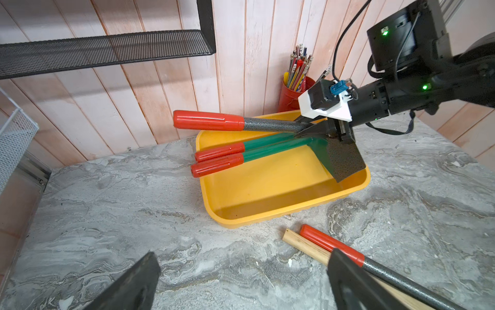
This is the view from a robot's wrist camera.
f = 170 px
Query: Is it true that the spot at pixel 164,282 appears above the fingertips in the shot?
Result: No.
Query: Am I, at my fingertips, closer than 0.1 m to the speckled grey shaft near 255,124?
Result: No.
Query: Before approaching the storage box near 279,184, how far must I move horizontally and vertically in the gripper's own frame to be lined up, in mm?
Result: 87 mm right / 152 mm down.
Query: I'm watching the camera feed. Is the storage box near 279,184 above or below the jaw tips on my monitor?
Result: Above.
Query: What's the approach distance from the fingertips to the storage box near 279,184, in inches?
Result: 11.1 in.
